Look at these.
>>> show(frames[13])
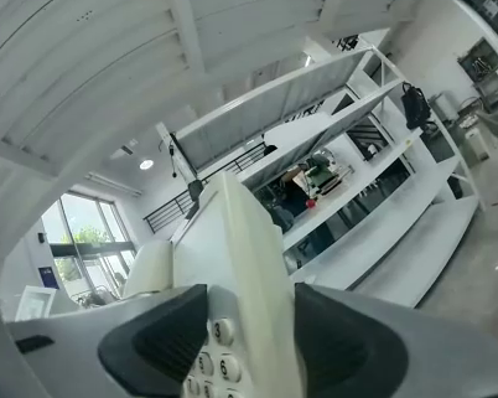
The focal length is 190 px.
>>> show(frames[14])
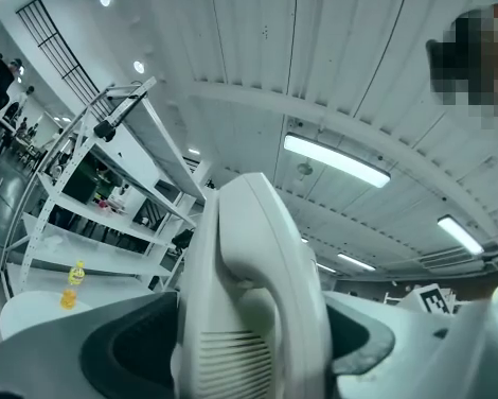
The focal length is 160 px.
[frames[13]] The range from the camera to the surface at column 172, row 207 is 7.48 m.
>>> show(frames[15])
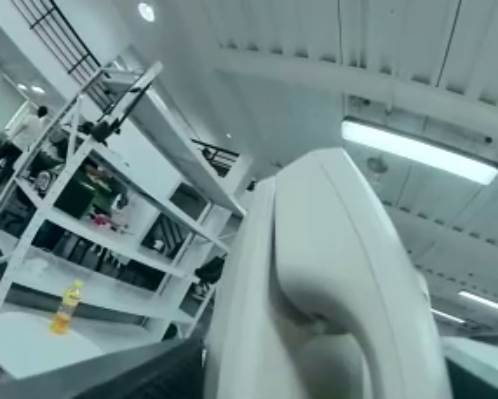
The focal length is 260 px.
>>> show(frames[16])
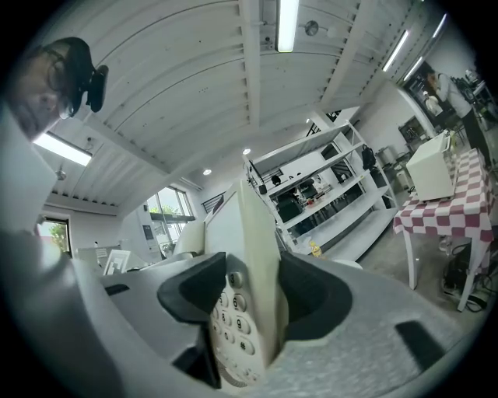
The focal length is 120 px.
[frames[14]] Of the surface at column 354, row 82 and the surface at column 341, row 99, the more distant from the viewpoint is the surface at column 341, row 99.
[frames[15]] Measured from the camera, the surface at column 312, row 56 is 1.91 m away.
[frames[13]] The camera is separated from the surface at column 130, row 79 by 1.43 m.
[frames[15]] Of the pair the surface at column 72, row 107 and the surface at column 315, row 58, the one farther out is the surface at column 315, row 58.
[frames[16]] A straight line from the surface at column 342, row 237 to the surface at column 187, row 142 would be 3.25 m long.
